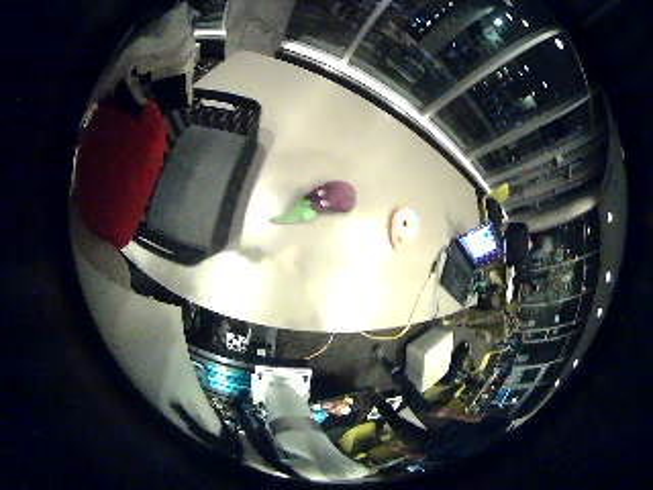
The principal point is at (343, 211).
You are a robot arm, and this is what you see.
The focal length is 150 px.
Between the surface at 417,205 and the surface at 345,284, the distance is 443 millimetres.
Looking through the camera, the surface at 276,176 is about 397 millimetres away.
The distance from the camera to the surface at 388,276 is 474 millimetres.
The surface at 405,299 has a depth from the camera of 480 millimetres.
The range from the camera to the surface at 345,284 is 405 millimetres.
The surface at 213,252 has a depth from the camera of 220 millimetres.
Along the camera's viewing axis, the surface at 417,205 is 628 millimetres out.
